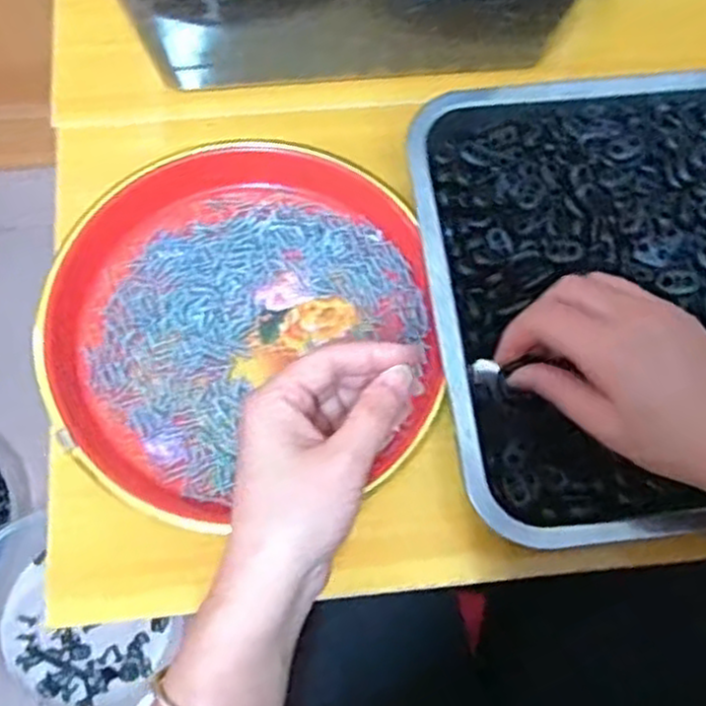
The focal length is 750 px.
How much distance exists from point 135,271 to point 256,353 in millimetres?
87

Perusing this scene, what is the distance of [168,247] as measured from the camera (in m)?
0.444

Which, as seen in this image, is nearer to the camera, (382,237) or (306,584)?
(306,584)

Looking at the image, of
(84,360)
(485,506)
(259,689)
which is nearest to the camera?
(259,689)

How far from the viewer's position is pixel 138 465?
40.4 cm

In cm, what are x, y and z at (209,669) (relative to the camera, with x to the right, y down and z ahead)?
(-5.6, 12.4, 29.6)

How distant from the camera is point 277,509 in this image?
30.0 cm

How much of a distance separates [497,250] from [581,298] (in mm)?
83

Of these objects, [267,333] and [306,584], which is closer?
[306,584]

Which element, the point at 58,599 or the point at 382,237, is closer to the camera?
the point at 58,599

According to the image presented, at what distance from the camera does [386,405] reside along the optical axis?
0.331 m

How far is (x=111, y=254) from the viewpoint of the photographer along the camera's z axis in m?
0.450

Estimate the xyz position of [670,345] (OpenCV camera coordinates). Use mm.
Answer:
(138, -3, 326)

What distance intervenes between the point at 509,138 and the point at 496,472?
0.680ft

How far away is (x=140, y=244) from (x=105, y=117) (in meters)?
0.099

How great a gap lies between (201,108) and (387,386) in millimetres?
261

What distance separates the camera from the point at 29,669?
841 millimetres

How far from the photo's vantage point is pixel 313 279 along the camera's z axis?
0.443 m

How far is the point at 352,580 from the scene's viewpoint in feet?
1.325

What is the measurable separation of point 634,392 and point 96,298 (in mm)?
298

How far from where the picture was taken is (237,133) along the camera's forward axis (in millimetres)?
499

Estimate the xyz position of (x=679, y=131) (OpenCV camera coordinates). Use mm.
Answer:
(196, -133, 452)

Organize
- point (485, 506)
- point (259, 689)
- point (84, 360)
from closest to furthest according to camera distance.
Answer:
point (259, 689), point (485, 506), point (84, 360)
